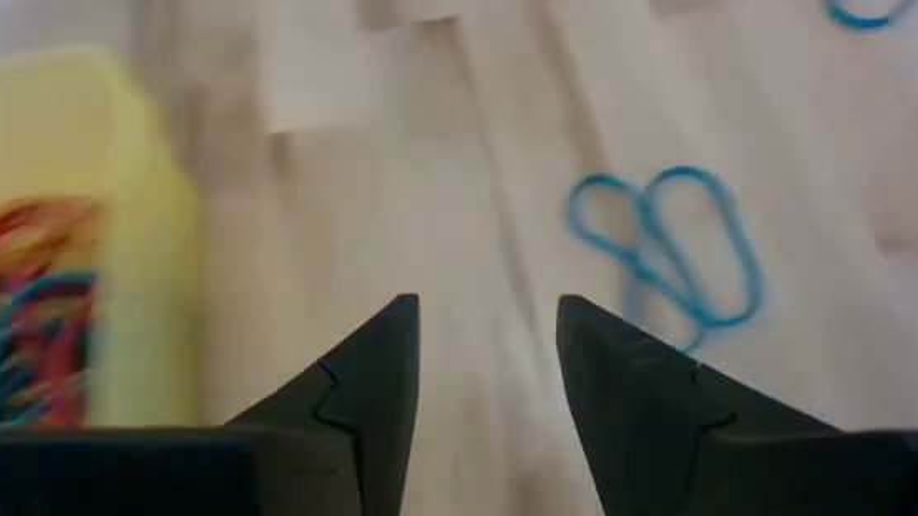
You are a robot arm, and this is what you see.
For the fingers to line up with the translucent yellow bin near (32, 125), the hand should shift 14 cm left.
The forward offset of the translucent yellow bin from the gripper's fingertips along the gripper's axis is 8 cm.
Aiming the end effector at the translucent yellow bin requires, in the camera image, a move up.
